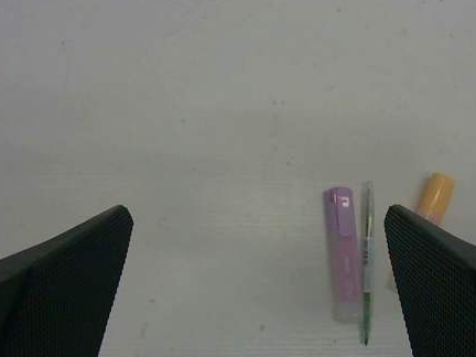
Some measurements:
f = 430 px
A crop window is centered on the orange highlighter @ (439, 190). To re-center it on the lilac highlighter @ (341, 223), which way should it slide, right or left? Left.
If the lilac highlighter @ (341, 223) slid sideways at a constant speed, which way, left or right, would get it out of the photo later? Left.
